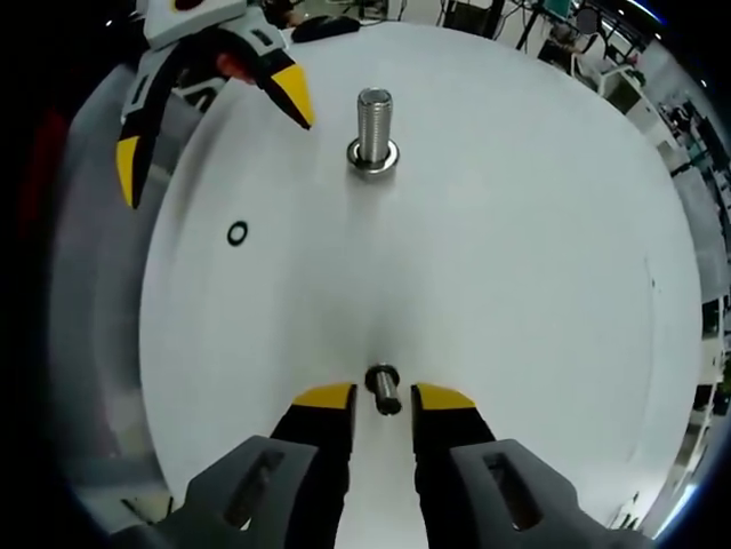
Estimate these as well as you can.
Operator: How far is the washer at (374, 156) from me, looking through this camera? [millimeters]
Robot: 142
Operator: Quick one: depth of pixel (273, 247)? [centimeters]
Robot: 15.3
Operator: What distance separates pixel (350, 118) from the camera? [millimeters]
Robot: 178
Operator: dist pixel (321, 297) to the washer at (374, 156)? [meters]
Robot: 0.097
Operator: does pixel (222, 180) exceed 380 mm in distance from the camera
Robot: No.
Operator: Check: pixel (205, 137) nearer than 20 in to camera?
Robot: Yes.
